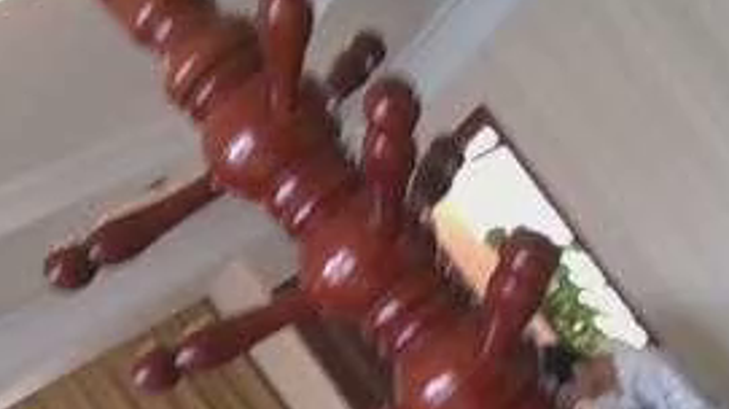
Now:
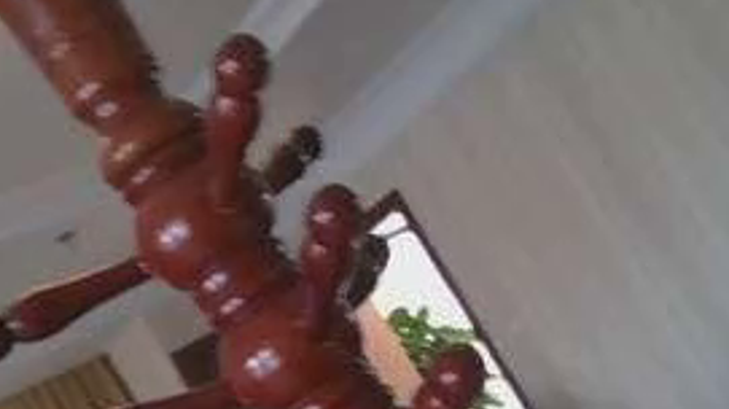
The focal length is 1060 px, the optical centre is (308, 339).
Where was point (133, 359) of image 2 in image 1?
[232, 296]
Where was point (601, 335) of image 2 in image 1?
[707, 235]
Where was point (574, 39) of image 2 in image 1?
out of view
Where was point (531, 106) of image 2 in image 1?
[617, 3]
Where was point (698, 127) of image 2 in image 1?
out of view
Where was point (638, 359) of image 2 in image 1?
out of view
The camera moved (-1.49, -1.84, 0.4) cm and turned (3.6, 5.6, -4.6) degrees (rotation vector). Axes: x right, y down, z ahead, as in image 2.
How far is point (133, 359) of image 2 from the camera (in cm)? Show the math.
Match in image 1: (232, 296)
Lens distortion: small
Corrected for the turn = (232, 296) rotated by (-3.6, -5.6, 4.6) degrees = (128, 352)
Parallax in y = 352 − 359 = -7 px, too small to triangulate
Depth ≈ 500.5 cm
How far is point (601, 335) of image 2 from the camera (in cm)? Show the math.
Match in image 1: (707, 235)
Lens distortion: small
Corrected for the turn = (707, 235) rotated by (-3.6, -5.6, 4.6) degrees = (596, 331)
Parallax in x = 596 − 601 = -5 px, too small to triangulate
Depth ≈ 411.3 cm
